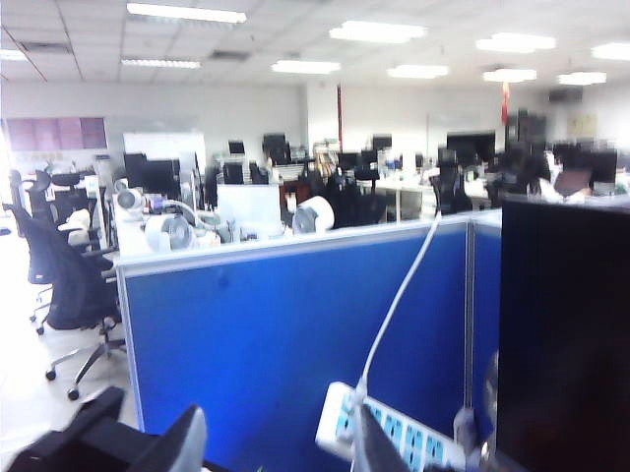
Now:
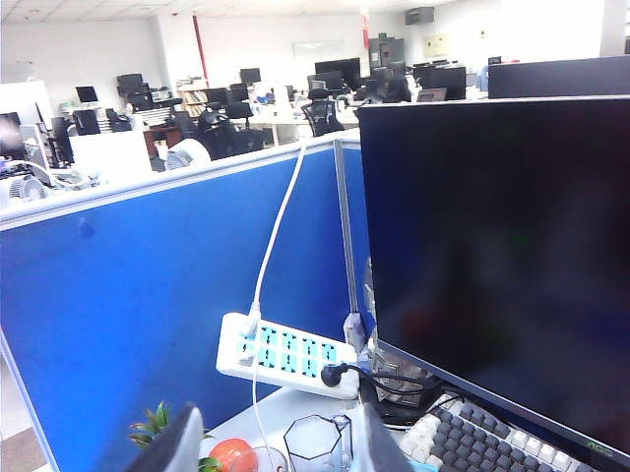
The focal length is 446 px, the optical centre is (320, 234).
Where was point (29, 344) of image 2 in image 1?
[154, 379]
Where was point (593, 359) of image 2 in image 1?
out of view
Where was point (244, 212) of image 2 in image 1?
[365, 283]
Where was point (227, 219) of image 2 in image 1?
[348, 288]
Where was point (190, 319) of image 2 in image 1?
[297, 381]
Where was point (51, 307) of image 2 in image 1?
[180, 347]
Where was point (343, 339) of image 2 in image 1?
[451, 436]
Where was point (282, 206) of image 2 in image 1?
[403, 281]
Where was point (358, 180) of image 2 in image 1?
[489, 266]
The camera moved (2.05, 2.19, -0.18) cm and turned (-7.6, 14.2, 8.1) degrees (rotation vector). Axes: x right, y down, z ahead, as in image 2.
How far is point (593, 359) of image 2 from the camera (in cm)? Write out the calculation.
In image 1: out of view, so can't triangulate
Depth by eye ≈ 44.4 cm
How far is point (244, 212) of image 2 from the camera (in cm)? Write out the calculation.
In image 1: (365, 283)
Lens distortion: small
With the camera's turn undone = (365, 283) rotated by (7.6, -14.2, -8.1) degrees = (256, 225)
Shift in y = 225 - 212 = 13 px
Pixels from centre = 225 - 234 = -9 px
Depth = (focal length * move down - pixels from centre * move ahead) / shift = (446 * 2.19 - (-9) * (-0.18)) / 13 = (976.74 - 1.62) / 13 = 975.12 / 13 = 75.0 cm
